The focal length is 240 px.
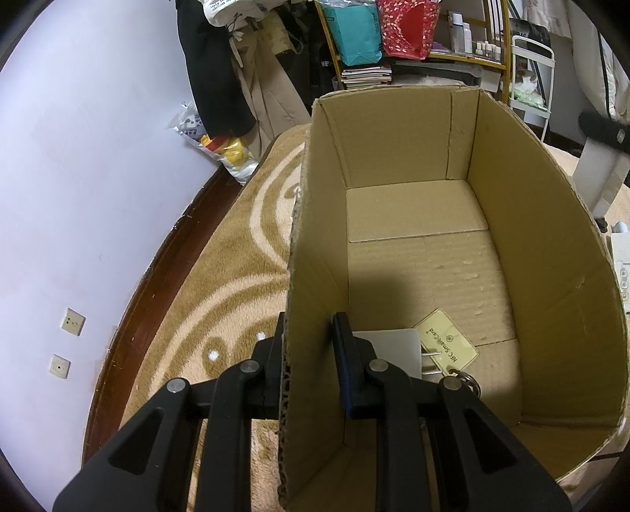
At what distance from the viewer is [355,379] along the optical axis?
7.1 cm

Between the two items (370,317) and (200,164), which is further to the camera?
(200,164)

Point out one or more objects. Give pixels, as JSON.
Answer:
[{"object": "brown cardboard box", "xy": [531, 244]}]

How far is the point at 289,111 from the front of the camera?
831mm

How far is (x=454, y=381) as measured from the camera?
6.1cm

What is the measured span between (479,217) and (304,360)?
0.204m

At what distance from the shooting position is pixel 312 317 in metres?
0.098

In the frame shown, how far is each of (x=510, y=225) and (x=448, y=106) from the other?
10.7 cm

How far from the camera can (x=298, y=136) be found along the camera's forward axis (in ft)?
1.334

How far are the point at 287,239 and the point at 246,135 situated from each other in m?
0.781

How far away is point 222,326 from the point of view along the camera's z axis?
220mm

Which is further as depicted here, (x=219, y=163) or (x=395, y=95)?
(x=219, y=163)

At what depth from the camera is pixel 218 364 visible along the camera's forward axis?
19.7 cm

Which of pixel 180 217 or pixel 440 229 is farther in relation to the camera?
pixel 180 217

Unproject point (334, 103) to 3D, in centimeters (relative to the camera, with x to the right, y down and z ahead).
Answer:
(1.8, -12.0, 16.2)

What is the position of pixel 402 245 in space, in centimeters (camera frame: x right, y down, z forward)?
(7.6, -1.0, 19.4)

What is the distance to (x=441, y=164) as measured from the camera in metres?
0.199

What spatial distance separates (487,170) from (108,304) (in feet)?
3.622
